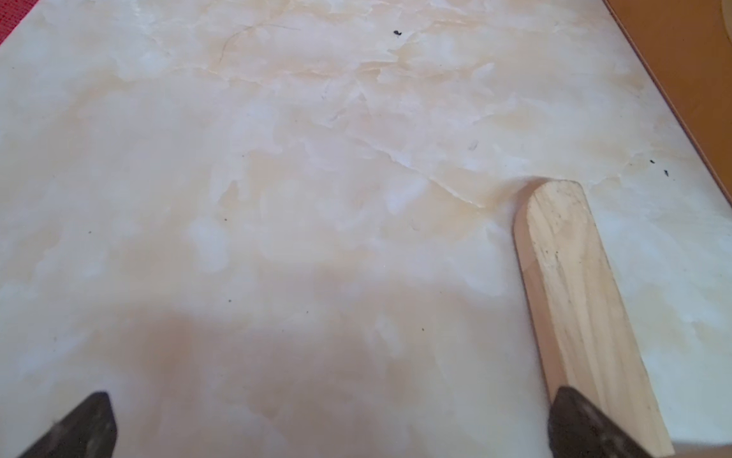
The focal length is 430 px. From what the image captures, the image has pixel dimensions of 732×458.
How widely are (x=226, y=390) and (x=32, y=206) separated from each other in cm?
11.7

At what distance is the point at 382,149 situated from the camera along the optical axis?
20.8 cm

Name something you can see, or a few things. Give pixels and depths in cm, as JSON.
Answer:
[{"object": "table", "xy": [251, 123], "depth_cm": 20.8}]

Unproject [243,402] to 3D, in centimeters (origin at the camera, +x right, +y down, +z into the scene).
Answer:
(-4.2, 5.4, 15.0)

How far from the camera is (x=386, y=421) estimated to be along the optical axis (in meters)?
0.151

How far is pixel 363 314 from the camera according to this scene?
16.8cm

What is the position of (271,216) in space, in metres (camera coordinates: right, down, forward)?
(-0.042, -0.006, 0.184)

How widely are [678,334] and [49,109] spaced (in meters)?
0.297

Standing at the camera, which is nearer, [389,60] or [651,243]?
[651,243]

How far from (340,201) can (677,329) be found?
13.8 cm

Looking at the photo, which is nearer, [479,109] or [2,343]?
[2,343]

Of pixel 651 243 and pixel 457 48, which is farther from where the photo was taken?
pixel 457 48

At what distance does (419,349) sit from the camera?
16.4 cm

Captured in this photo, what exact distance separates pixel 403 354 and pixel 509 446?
0.041 m

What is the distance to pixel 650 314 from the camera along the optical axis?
0.182 m

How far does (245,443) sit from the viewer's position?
14.4 centimetres

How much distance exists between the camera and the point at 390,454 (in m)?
0.147

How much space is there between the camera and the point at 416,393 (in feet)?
0.513
